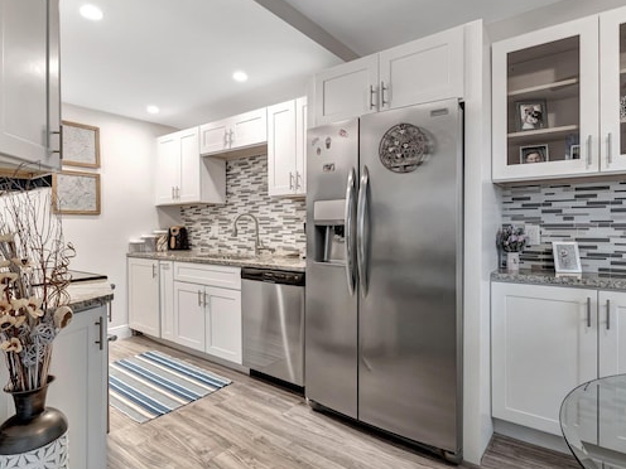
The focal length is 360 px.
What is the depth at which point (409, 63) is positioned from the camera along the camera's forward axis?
2.02m

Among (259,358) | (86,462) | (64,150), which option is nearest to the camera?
(86,462)

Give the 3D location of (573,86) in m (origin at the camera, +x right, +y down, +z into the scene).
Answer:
(1.41, -0.80, 1.92)

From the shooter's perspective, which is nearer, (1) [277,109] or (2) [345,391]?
(2) [345,391]

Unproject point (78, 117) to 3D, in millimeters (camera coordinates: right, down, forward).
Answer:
(-2395, -1196, 3623)

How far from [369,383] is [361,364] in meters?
0.11

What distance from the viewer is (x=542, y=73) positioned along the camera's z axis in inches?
79.1

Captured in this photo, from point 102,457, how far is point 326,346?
4.17 ft

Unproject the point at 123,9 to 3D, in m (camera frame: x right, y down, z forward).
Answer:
(-1.10, -1.31, 2.05)

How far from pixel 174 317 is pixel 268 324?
4.08 feet

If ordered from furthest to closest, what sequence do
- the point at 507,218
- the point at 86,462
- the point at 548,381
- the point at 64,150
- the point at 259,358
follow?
1. the point at 64,150
2. the point at 259,358
3. the point at 507,218
4. the point at 548,381
5. the point at 86,462

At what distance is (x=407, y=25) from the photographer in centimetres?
240

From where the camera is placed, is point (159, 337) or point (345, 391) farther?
point (159, 337)

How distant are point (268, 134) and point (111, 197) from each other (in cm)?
201

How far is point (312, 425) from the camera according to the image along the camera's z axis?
7.32 ft

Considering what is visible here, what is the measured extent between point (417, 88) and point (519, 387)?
1755 mm

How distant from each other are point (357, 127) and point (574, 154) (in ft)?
3.86

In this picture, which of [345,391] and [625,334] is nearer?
[625,334]

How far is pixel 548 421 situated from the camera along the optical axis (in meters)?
1.89

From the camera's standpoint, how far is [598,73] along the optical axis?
1.83 m

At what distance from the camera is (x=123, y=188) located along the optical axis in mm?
4014

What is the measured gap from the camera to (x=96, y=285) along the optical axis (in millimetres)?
1902

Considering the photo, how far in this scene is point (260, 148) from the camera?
3471mm
